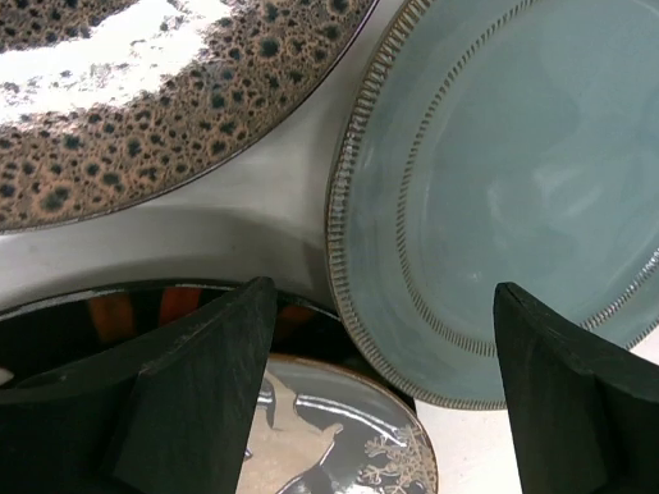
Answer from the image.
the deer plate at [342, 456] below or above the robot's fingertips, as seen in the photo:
Below
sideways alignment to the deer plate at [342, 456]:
2.0 cm left
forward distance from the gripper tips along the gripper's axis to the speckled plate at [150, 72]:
4.2 cm
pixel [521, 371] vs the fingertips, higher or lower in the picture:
Lower
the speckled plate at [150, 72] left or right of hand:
Left
